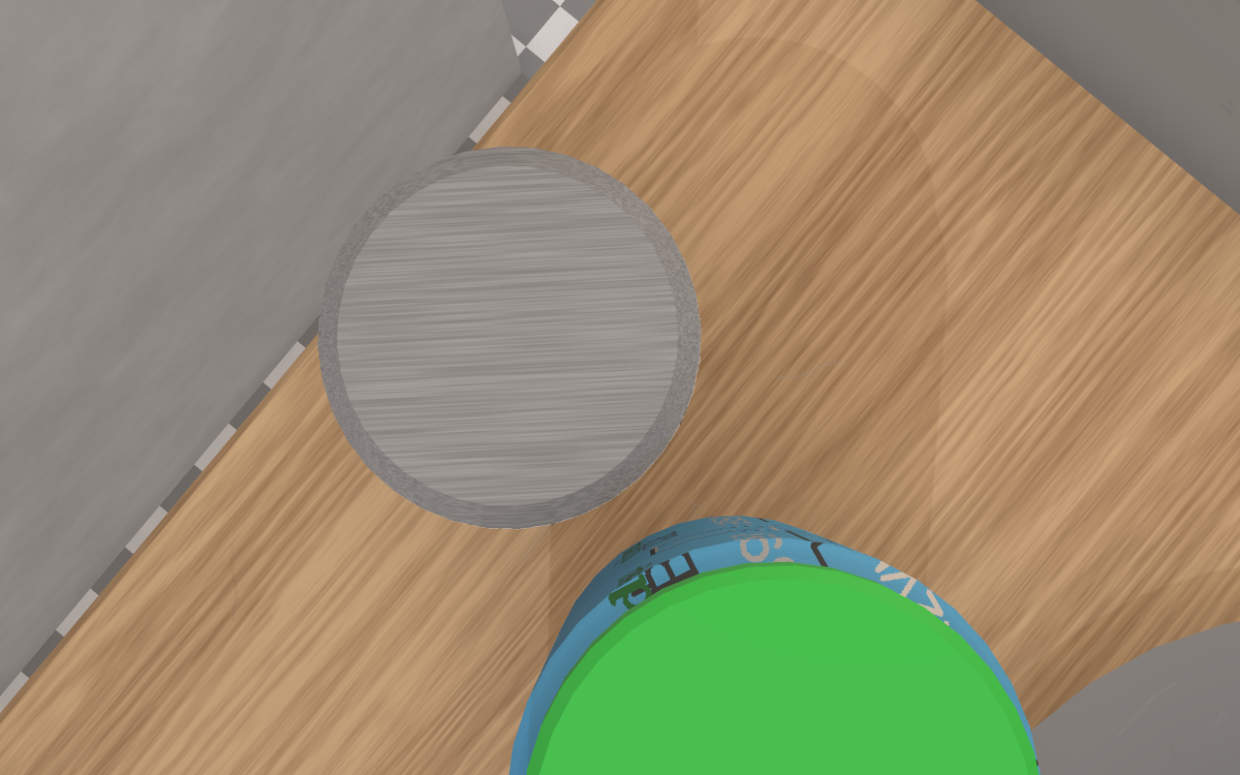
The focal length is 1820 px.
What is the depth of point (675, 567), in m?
0.29
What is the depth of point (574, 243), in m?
0.31
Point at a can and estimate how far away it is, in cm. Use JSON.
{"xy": [509, 337], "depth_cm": 30.9}
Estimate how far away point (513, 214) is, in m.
0.31
